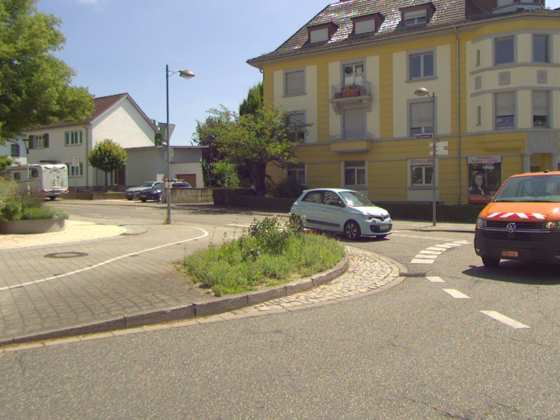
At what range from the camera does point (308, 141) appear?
3252cm

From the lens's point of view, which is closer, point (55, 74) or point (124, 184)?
point (55, 74)

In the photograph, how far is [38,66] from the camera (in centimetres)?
2313

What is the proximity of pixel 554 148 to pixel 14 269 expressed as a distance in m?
26.9

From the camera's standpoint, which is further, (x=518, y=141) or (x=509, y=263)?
(x=518, y=141)

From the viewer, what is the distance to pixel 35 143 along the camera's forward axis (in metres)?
49.0

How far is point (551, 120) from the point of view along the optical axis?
25.3 m

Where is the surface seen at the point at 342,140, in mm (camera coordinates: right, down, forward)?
(4160, -4430, 30314)

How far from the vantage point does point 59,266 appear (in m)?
7.59

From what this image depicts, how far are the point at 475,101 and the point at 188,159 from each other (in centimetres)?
2497

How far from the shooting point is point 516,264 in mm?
9113

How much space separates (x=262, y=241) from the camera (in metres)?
8.96

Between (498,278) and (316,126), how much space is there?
2508 cm

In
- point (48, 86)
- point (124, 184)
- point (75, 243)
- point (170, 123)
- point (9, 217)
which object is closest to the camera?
point (75, 243)

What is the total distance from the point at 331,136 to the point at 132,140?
85.2 ft

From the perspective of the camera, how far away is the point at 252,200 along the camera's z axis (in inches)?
1112

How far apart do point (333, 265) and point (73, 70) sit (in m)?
23.1

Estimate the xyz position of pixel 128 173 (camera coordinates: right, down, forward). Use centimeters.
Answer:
(-1410, -328, 4340)

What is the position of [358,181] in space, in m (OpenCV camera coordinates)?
(5.34, -1.91, 31.26)

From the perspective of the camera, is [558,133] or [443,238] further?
[558,133]

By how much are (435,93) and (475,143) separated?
152 inches

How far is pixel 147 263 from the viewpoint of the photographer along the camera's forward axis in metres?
7.94

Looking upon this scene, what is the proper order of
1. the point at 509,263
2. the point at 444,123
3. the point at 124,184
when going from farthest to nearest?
1. the point at 124,184
2. the point at 444,123
3. the point at 509,263
